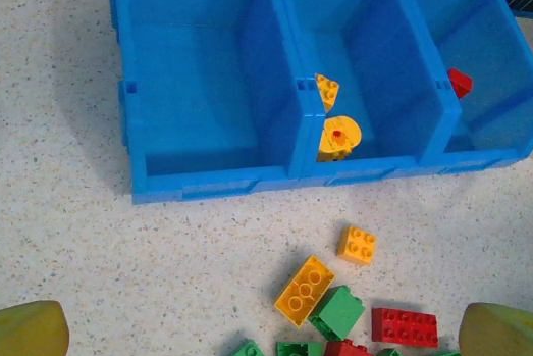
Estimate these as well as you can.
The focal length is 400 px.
### Does the blue tray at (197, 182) lie closer than 100 mm to the tips of the claw? True or false?
false

